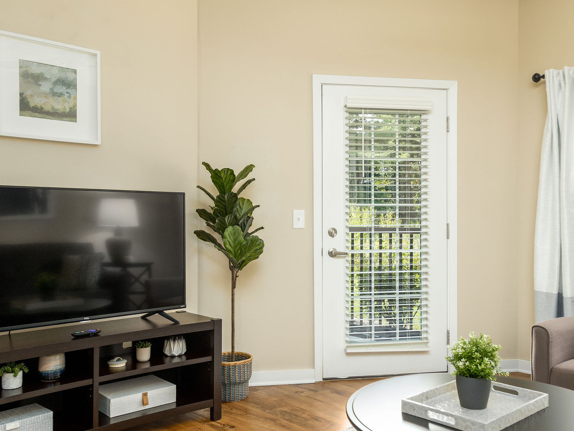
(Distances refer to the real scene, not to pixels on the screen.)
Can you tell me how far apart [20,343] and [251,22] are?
7.84 ft

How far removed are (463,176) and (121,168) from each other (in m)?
2.34

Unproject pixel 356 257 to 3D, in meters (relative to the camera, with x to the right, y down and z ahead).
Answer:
(0.48, 0.29, 3.57)

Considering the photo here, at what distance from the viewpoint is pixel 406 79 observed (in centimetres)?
363

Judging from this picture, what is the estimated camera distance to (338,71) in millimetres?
3594

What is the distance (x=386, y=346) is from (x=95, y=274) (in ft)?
6.51

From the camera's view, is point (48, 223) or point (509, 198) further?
point (509, 198)

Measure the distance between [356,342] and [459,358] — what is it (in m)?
1.93

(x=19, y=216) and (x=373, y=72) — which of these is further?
(x=373, y=72)

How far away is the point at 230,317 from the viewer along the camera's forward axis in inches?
138

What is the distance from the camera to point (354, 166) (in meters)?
3.57

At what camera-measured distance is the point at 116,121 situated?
3.07 m

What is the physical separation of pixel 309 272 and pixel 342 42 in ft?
5.30

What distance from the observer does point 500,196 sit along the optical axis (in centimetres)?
378

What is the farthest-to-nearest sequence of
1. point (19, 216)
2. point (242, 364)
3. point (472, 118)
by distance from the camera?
point (472, 118) > point (242, 364) > point (19, 216)

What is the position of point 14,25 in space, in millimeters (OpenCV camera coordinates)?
(-1366, -956, 2716)

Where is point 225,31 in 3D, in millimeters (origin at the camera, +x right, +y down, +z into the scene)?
(-402, -1225, 3504)

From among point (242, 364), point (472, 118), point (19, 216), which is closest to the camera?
point (19, 216)

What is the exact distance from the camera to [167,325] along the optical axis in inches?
109

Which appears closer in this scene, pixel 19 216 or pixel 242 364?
pixel 19 216

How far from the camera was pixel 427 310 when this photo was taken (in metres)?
3.62

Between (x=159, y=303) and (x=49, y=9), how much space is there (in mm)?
1663

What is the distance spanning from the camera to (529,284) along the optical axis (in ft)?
12.3
